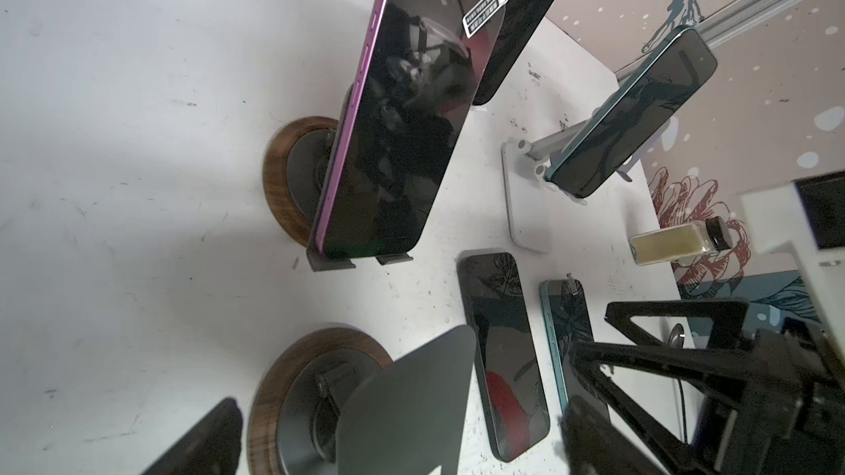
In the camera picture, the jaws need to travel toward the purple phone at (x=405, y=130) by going up.
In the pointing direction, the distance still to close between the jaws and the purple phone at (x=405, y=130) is 11.1 cm.
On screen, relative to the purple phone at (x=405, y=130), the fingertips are lower.
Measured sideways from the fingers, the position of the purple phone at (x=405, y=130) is 0.3 cm to the right.
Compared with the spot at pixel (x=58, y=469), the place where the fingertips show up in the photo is higher.
